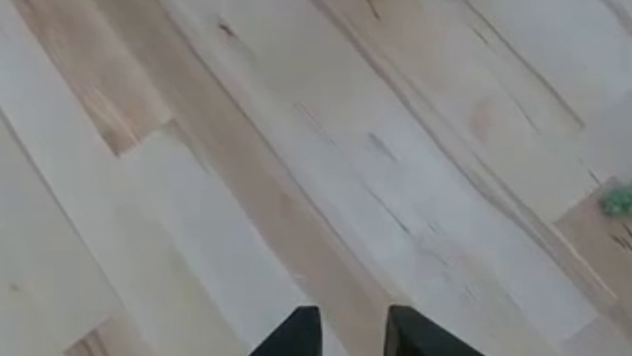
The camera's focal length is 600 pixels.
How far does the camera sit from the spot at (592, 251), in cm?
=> 32.5
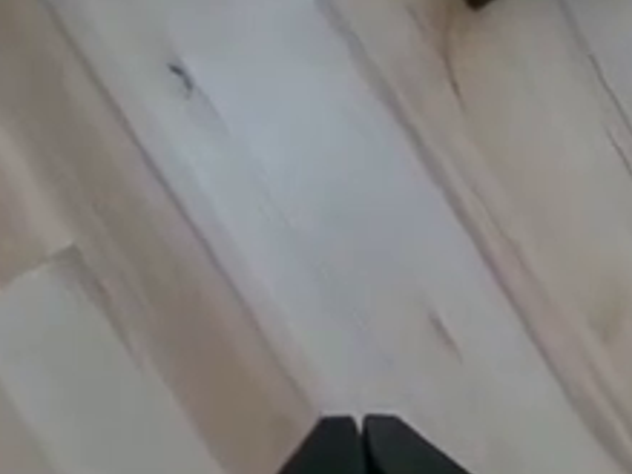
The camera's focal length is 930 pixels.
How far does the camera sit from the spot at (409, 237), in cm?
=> 31.8
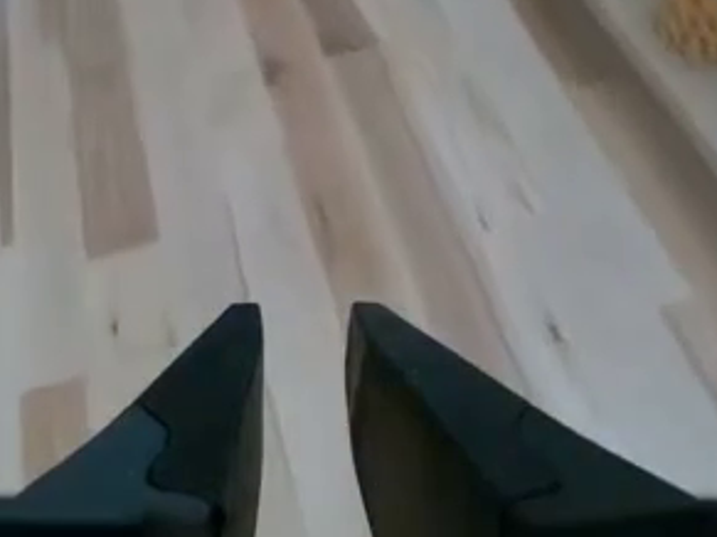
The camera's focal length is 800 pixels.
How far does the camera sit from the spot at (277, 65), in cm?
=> 54.4
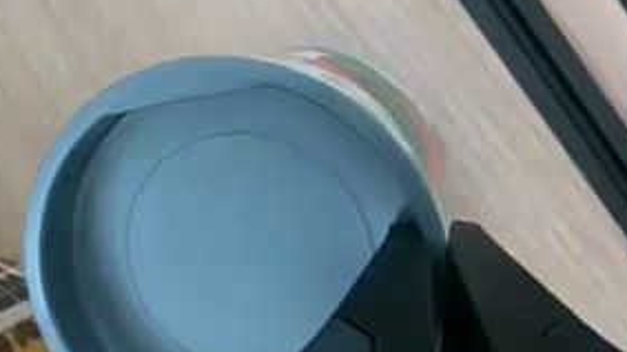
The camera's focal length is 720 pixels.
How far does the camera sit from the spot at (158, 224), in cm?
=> 11.1
